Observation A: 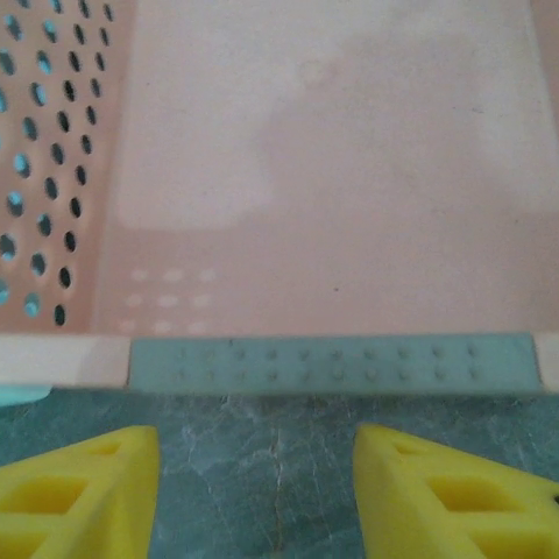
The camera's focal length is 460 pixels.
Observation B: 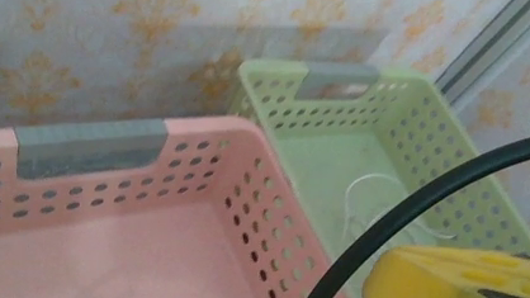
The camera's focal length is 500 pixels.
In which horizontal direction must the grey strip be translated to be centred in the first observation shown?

Left.

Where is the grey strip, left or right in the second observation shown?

Left.

